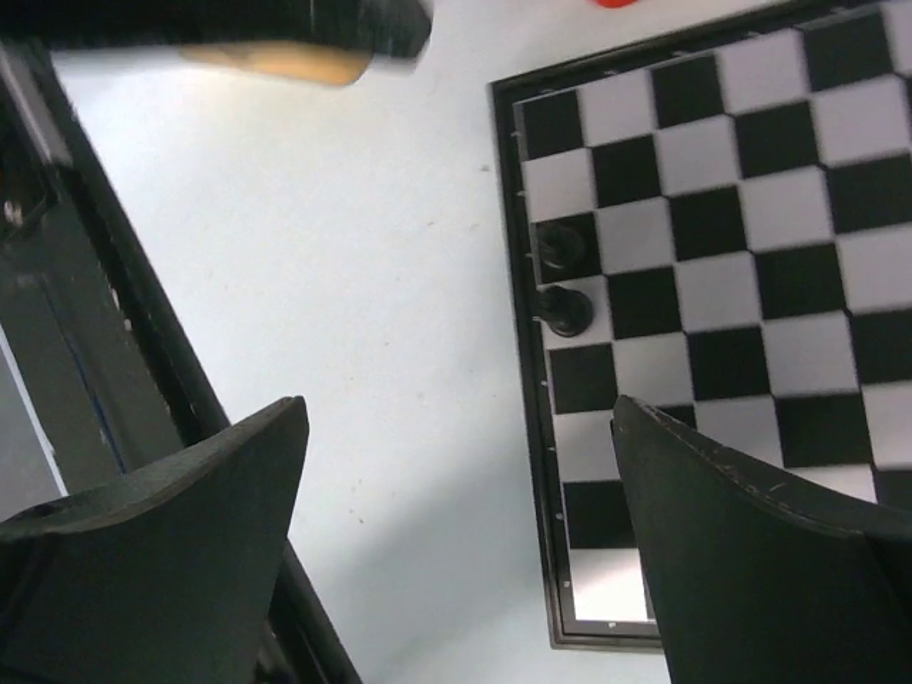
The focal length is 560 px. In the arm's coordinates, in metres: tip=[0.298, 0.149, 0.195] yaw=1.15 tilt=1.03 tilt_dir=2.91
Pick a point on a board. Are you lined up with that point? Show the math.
Board: at (723, 164)
Spot straight below the gripper: (550, 407)
Error right in the picture: about 0.091 m
Error up in the picture: about 0.120 m
Picture right, in the arm's axes = (cos(yaw), sin(yaw)) = (cos(1.15), sin(1.15)) = (0.408, 0.913)
Picture up, in the arm's axes = (-sin(yaw), cos(yaw)) = (-0.913, 0.408)
Move = error right * picture right + error up * picture up = 0.091 * (0.408, 0.913) + 0.120 * (-0.913, 0.408) = (-0.072, 0.132) m
Goal = tip + move = (0.298, 0.149) + (-0.072, 0.132) = (0.226, 0.281) m
Distance to move = sqrt((-0.072)^2 + 0.132^2) = 0.150 m
Lined up (within 0.02 m)? 0.150 >= 0.02, so no
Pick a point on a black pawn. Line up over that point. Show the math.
Black pawn: at (565, 309)
Spot straight below the gripper: (550, 407)
Error right in the picture: about 0.011 m
Error up in the picture: about 0.049 m
Picture right, in the arm's axes = (cos(yaw), sin(yaw)) = (cos(1.15), sin(1.15)) = (0.408, 0.913)
Picture up, in the arm's axes = (-sin(yaw), cos(yaw)) = (-0.913, 0.408)
Move = error right * picture right + error up * picture up = 0.011 * (0.408, 0.913) + 0.049 * (-0.913, 0.408) = (-0.040, 0.030) m
Goal = tip + move = (0.298, 0.149) + (-0.040, 0.030) = (0.258, 0.179) m
Distance to move = sqrt((-0.040)^2 + 0.030^2) = 0.050 m
Lined up before the move (within 0.02 m)? 0.050 >= 0.02, so no
